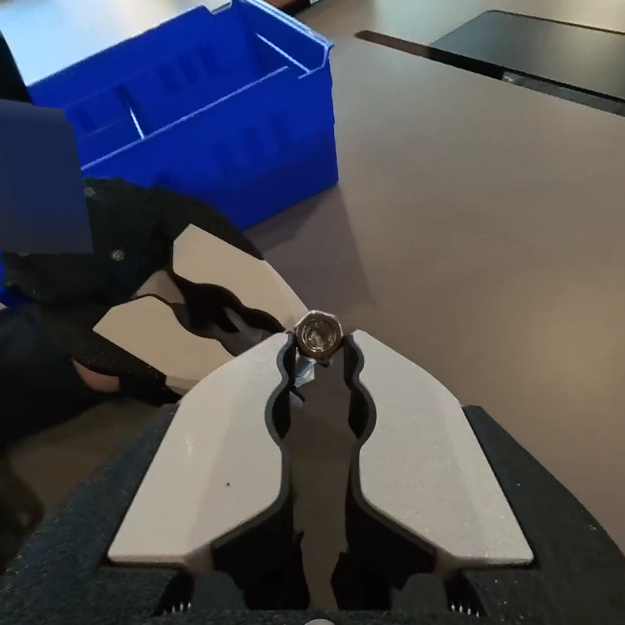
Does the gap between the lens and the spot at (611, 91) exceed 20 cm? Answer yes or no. yes
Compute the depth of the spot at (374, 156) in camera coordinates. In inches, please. 15.4 in
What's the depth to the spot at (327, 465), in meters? 0.210 m
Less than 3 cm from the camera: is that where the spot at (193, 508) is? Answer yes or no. no
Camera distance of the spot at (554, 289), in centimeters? 25.1 cm
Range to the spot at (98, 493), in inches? 2.7 in
